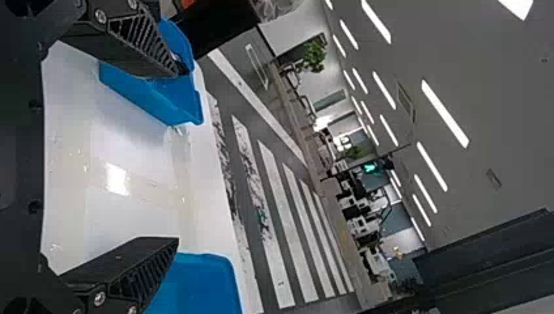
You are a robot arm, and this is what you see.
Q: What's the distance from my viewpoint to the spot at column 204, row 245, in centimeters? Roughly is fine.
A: 58 cm, roughly.
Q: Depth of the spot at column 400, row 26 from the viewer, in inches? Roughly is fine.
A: Maybe 180 in.
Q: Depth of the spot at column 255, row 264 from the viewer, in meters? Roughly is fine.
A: Close to 2.43 m.
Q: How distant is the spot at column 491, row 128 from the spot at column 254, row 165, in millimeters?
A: Just about 2868 mm.
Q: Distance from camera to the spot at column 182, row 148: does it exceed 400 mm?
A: yes
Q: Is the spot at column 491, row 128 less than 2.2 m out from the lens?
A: no
